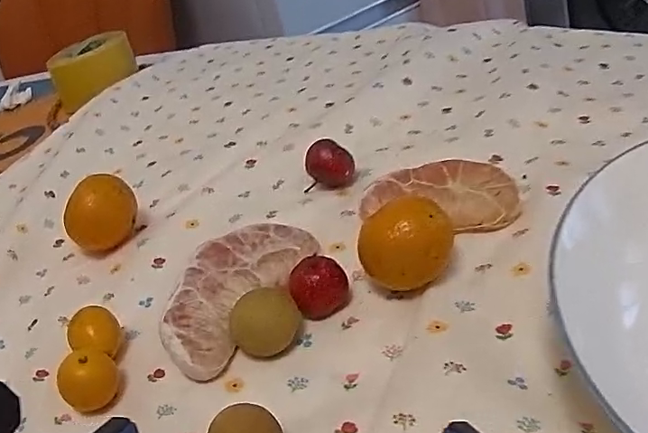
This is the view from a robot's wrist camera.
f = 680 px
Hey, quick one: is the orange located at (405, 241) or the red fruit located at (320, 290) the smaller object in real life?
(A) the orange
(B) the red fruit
B
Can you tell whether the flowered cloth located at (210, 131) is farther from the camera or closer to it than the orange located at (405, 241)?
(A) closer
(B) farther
B
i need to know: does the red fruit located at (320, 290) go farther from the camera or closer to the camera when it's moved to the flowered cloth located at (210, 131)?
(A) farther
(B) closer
A
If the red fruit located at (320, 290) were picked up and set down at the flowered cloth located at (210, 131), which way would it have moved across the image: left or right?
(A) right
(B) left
B
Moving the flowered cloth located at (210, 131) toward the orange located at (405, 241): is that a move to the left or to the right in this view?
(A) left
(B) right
B
